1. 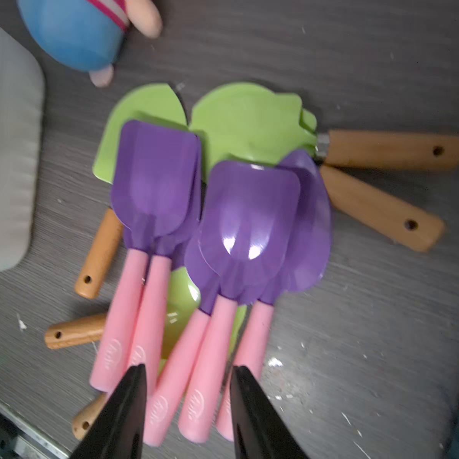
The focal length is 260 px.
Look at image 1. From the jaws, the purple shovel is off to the right as seen in the photo.
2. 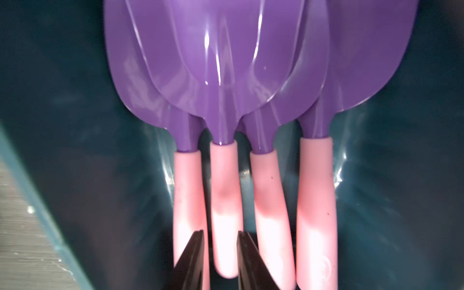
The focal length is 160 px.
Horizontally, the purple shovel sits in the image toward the right.
